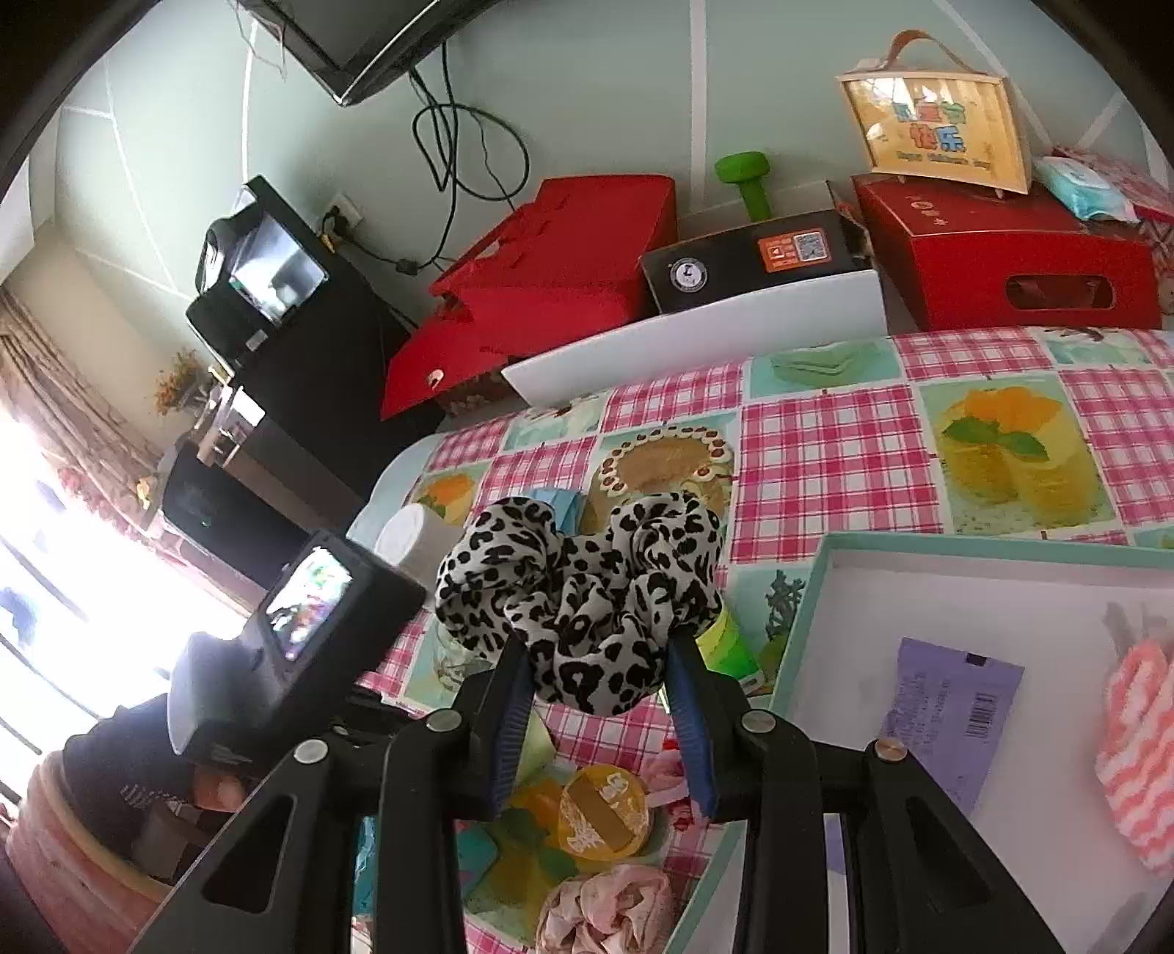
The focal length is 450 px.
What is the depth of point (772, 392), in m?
0.295
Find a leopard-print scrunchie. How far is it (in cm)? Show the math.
Location: (578, 588)
Edges: (434, 610), (722, 601)
Size in pixels = sqrt((722 - 434)**2 + (610 - 601)**2) = 288 px
True size ~ 8.3 cm
Depth = focal length * true size / size in pixels = 450 * 8.3 / 288 = 13.0 cm
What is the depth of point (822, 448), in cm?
25.1
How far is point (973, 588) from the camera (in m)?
0.155
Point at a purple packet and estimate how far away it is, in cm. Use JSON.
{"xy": [945, 712], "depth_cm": 12.8}
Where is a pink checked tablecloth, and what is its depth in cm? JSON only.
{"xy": [828, 448], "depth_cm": 24.9}
